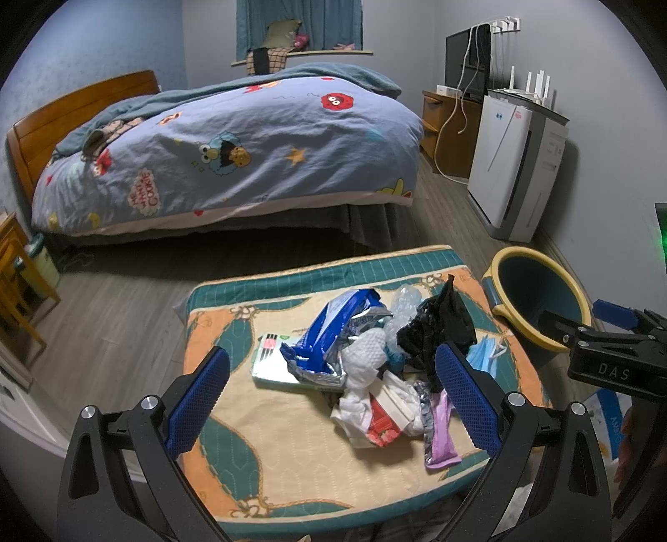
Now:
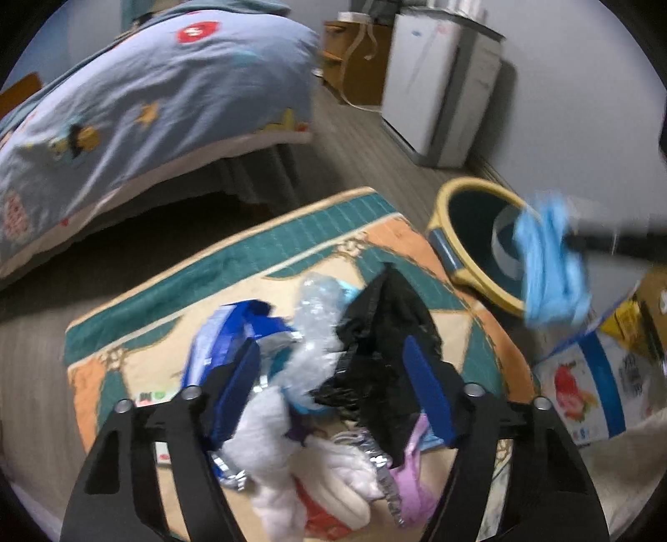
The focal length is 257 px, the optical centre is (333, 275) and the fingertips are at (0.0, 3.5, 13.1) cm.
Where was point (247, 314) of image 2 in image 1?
[368, 295]
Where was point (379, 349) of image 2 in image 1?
[440, 317]
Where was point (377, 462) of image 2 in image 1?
[424, 399]
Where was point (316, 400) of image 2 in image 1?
[399, 343]
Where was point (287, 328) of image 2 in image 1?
[388, 309]
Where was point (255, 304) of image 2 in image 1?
[373, 292]
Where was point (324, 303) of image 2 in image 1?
[412, 301]
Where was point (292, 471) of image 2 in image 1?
[370, 390]
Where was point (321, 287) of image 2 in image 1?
[411, 294]
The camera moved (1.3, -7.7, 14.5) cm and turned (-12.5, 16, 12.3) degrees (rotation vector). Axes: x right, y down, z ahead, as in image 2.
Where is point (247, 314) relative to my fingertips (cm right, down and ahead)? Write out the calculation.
Same point in image 1: (368, 295)
Lens distortion: small
Without the rotation = (368, 295) rotated by (12.5, -16, -12.3) degrees = (293, 239)
Disparity in y = 239 - 314 = -75 px
Pixels from centre = 239 - 275 = -36 px
Depth = (focal length · move down - pixels from centre · move ahead) / disparity = (257 · (-7.7) - (-36) · 14.5) / (-75) = (-1978.9 - (-522)) / (-75) = -1456.9 / (-75) = 19.4 cm
Right of the camera ≈ -6.9 cm
Down from the camera ≈ 3.1 cm
Offset = (right, down, depth) - fingertips = (-6.9, 3.1, 19.4) - (0.0, 3.5, 13.1) = (-6.9, -0.4, 6.3) cm
Between the fingers? no
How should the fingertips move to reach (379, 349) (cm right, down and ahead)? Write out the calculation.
Same point in image 1: (440, 317)
Lens distortion: small
Without the rotation = (440, 317) rotated by (12.5, -16, -12.3) degrees = (363, 245)
Disparity in y = 245 - 349 = -104 px
Pixels from centre = 245 - 275 = -30 px
Depth = (focal length · move down - pixels from centre · move ahead) / disparity = (257 · (-7.7) - (-30) · 14.5) / (-104) = (-1978.9 - (-435)) / (-104) = -1543.9 / (-104) = 14.8 cm
Right of the camera ≈ 2.8 cm
Down from the camera ≈ 4.4 cm
Offset = (right, down, depth) - fingertips = (2.8, 4.4, 14.8) - (0.0, 3.5, 13.1) = (2.8, 0.9, 1.7) cm
Between the fingers? maybe
